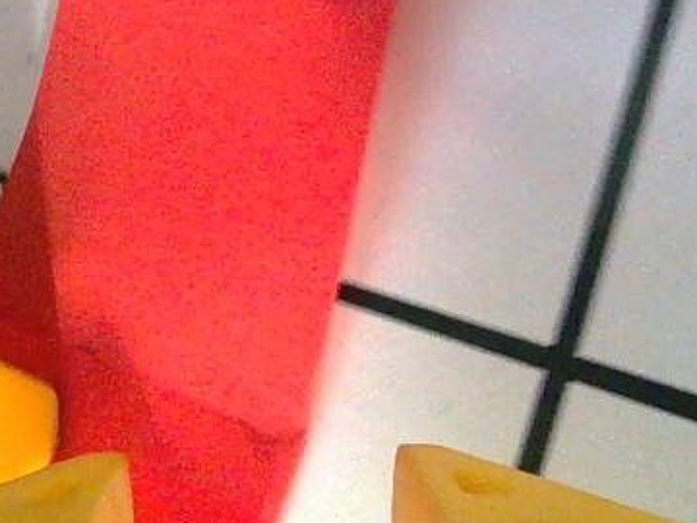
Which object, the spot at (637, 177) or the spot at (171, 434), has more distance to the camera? the spot at (171, 434)
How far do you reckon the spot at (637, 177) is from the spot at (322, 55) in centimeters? 6.0 centimeters
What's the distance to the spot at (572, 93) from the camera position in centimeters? 13.0 centimeters
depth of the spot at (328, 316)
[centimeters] 14.0 centimeters
